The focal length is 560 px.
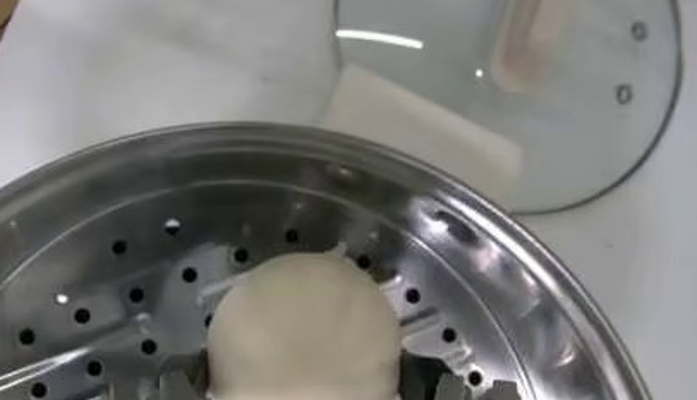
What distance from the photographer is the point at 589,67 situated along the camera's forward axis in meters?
0.47

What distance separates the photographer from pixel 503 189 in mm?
224

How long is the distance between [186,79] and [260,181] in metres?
0.21

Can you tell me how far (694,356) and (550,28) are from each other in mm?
275

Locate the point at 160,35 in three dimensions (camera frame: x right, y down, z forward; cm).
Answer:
(-13.9, -12.1, 40.5)

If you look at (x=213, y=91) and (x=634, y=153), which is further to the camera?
(x=634, y=153)

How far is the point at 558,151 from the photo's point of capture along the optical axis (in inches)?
17.94

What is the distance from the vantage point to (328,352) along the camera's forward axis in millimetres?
208

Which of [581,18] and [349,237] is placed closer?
[349,237]

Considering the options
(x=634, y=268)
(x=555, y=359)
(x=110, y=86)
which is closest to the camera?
(x=555, y=359)

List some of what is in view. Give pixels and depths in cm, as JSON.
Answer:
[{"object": "steamed baozi", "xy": [303, 335], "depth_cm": 20.9}, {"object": "perforated tray", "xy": [48, 393], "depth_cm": 22.1}]

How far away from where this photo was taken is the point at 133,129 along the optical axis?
39.0cm

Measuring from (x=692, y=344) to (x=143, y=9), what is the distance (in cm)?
48.9

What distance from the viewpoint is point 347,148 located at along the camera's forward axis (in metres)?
0.21

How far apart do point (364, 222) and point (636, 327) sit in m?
0.32

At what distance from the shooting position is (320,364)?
206 mm

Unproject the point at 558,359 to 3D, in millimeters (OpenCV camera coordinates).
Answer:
(77, 59, 215)

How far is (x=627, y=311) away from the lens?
1.491 feet
